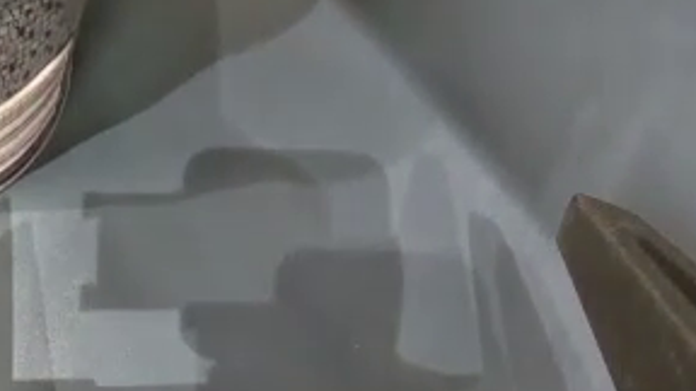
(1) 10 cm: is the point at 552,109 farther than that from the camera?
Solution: Yes.
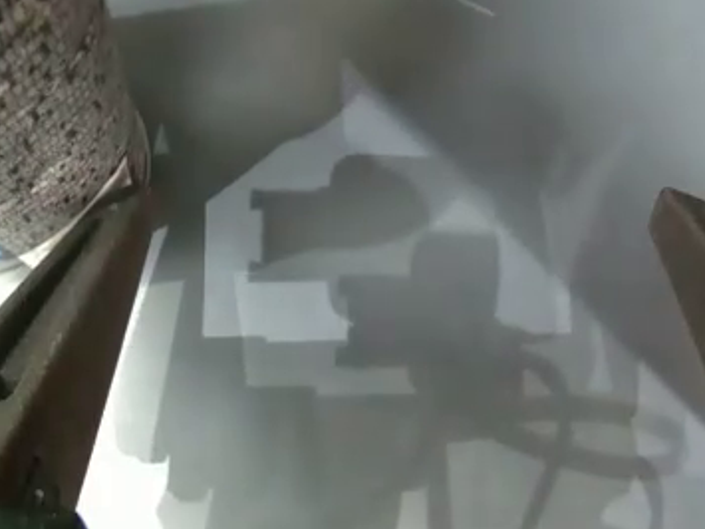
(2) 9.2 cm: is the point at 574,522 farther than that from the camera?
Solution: Yes.
